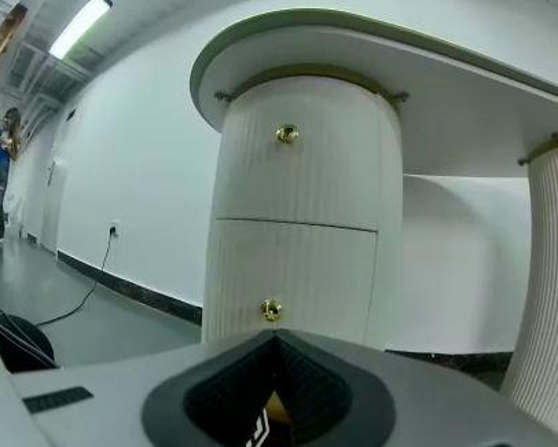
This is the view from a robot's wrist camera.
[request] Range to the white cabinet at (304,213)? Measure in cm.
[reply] around 25.4 cm
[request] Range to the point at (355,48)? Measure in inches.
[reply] around 9.1 in
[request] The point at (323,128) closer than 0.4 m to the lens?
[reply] yes
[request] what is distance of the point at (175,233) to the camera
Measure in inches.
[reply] around 37.8 in
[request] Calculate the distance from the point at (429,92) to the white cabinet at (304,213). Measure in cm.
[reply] around 31.2 cm
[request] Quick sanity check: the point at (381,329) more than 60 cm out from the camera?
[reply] no
